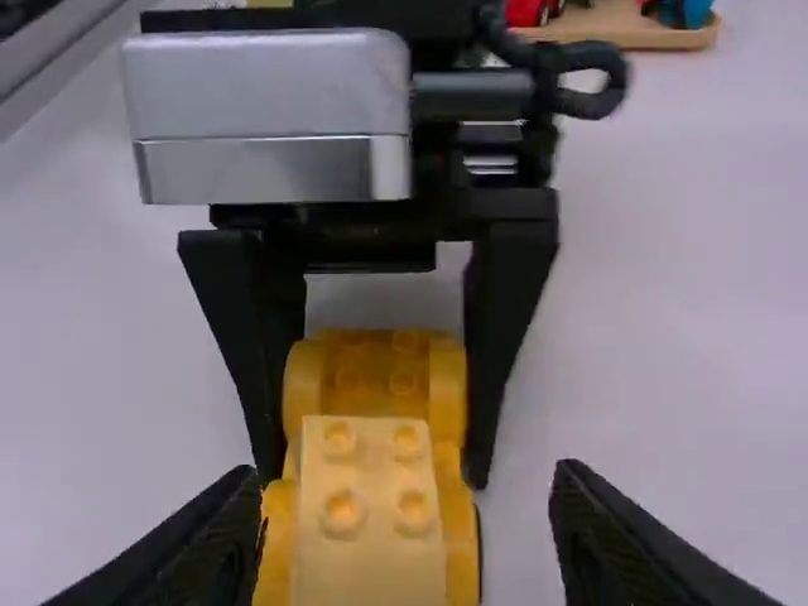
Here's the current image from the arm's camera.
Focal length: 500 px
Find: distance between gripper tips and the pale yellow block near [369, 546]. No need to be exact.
Roughly 0.02 m.

